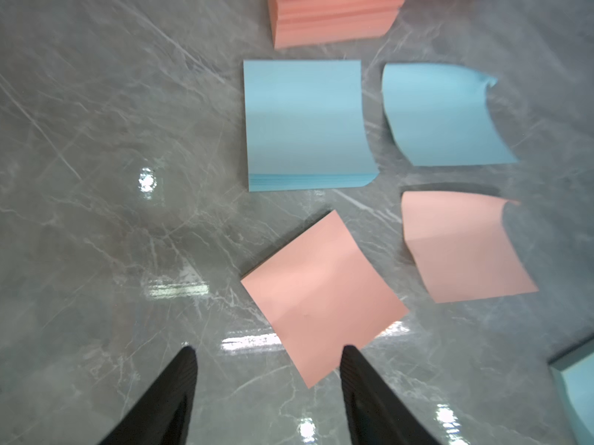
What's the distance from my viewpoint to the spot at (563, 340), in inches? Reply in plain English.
The spot at (563, 340) is at a depth of 9 in.

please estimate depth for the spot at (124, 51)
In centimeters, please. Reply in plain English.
The spot at (124, 51) has a depth from the camera of 14 cm.

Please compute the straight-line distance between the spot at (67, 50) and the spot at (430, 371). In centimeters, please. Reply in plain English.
The straight-line distance between the spot at (67, 50) and the spot at (430, 371) is 32 cm.

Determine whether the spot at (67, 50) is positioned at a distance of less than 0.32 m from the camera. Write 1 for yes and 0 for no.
1

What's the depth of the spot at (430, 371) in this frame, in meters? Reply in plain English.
Looking through the camera, the spot at (430, 371) is about 0.20 m away.

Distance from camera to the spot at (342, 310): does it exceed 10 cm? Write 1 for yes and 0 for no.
1

